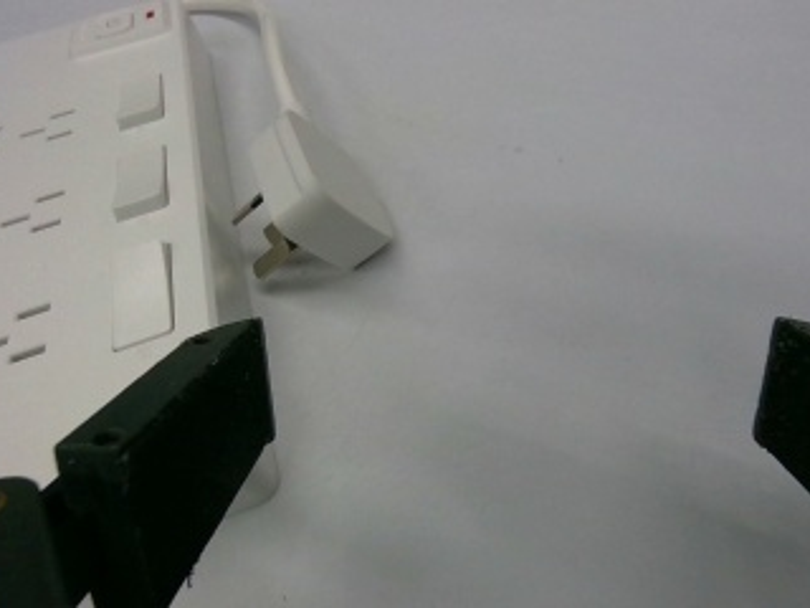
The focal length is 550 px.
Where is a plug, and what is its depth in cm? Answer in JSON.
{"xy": [330, 221], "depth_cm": 13.6}
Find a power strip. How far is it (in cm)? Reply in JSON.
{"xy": [84, 269], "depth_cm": 13.7}
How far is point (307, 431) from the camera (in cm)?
13.1
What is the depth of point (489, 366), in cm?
13.6
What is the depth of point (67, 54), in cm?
20.5
